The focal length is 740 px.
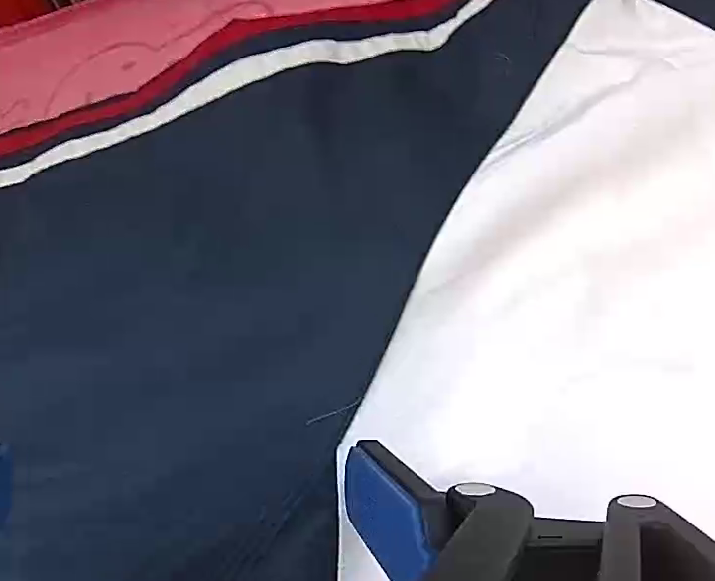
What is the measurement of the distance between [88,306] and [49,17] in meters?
0.17

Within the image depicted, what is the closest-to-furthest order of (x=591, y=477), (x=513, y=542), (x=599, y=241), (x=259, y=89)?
1. (x=513, y=542)
2. (x=591, y=477)
3. (x=599, y=241)
4. (x=259, y=89)

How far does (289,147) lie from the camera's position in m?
0.23

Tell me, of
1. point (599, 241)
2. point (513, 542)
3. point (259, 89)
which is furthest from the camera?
point (259, 89)

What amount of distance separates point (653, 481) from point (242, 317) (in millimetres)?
114

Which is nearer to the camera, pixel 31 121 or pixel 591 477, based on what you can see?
pixel 591 477

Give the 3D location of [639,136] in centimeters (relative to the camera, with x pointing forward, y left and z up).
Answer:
(20.3, -8.5, 4.4)

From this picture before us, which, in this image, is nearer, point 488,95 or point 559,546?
point 559,546

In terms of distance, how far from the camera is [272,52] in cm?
24.4

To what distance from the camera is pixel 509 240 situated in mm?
192

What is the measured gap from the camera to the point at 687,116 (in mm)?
205

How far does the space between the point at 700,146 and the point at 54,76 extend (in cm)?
25.3

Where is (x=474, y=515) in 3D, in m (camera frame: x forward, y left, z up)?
(0.101, -0.018, -0.031)

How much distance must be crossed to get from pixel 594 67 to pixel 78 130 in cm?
18.5

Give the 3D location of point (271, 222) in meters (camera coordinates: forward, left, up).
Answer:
(0.213, 0.025, 0.020)

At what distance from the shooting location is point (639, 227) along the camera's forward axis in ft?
0.62

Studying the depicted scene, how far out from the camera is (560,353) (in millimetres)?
173

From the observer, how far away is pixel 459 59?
23.3cm

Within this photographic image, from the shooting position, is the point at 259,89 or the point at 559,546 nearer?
the point at 559,546

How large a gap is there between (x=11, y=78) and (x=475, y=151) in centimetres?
21.1

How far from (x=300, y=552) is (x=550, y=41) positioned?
0.17m

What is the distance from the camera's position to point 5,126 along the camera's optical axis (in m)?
0.28

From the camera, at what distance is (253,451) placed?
6.84 inches
